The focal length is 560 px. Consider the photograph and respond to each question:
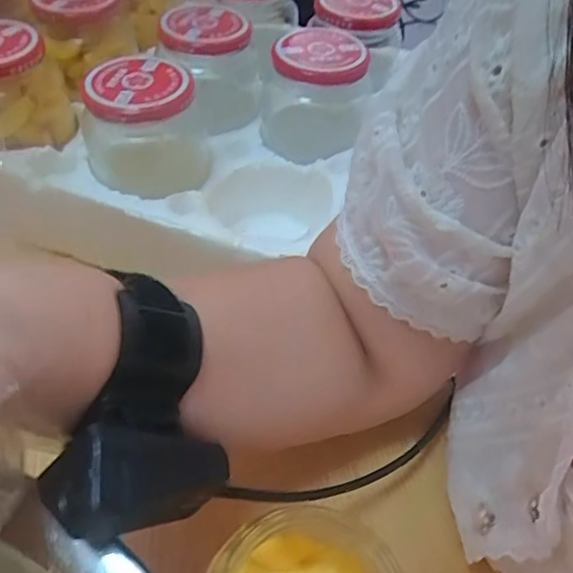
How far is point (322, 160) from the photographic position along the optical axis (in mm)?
421

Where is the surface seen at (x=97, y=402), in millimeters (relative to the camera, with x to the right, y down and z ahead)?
(-70, 43, 207)

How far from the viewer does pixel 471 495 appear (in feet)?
0.971

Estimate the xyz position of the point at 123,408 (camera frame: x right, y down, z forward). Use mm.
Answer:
(-62, 47, 212)

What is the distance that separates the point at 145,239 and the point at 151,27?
0.674 ft

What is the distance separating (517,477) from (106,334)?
197 millimetres

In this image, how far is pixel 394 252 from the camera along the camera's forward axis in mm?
259

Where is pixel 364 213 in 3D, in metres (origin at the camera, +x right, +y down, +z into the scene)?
(0.037, -0.035, 0.267)

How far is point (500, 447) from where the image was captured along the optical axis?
277 mm

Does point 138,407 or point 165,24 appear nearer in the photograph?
point 138,407

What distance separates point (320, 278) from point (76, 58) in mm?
308

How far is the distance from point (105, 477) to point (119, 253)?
0.879ft

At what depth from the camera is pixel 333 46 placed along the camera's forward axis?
1.321ft

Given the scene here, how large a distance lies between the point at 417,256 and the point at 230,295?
0.093 meters

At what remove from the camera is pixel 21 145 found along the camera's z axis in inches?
16.10

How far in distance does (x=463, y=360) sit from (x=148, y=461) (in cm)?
18.6

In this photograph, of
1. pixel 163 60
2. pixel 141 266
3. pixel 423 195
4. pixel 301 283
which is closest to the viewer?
pixel 423 195

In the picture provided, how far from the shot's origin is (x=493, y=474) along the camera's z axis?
281 mm

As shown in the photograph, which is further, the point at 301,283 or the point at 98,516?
the point at 301,283

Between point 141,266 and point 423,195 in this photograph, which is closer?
point 423,195

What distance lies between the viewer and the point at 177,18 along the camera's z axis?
1.374 ft

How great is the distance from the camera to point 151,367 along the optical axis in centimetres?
21.5

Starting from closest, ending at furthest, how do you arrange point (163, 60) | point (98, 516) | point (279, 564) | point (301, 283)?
point (98, 516) < point (279, 564) < point (301, 283) < point (163, 60)
